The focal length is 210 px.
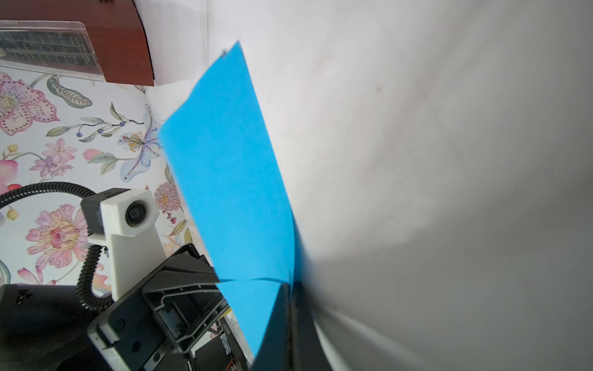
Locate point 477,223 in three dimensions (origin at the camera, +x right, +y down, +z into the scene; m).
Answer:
(0.030, 0.007, 0.033)

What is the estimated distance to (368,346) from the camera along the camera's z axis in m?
0.065

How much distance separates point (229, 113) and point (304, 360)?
0.079m

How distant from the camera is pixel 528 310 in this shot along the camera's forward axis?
3.1cm

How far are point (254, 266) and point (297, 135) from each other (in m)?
0.072

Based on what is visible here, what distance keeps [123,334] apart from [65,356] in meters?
0.087

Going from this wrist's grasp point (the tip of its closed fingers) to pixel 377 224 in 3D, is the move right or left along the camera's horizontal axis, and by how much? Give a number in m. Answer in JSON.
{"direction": "right", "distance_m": 0.022}

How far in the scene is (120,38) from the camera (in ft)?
0.932

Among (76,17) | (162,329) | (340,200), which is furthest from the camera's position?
(76,17)

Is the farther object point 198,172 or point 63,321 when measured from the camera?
point 63,321

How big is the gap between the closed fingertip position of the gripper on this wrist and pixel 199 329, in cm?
13.0

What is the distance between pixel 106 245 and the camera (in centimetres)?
16.7

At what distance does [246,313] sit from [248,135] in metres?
0.106

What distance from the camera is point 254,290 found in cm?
11.5

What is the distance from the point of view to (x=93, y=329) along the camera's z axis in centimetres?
14.6

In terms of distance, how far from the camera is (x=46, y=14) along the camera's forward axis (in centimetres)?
25.8

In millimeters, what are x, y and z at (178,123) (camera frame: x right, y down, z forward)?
(-53, -24, 100)

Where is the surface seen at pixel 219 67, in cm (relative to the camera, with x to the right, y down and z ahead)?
(-2.7, -3.9, 8.0)

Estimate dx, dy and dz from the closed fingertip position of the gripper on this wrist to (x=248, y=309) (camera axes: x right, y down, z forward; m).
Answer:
(-0.024, 0.025, 0.030)

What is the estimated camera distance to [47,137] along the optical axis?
21.94 inches

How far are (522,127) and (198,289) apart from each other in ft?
0.634

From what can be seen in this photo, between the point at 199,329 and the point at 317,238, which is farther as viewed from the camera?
the point at 199,329

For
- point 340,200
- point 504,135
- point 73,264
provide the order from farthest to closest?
point 73,264 → point 340,200 → point 504,135

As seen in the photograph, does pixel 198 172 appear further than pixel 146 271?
No

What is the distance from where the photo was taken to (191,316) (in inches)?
7.05

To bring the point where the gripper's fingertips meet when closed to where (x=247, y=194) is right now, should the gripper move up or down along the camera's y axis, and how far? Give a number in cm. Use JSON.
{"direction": "up", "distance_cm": 4.3}
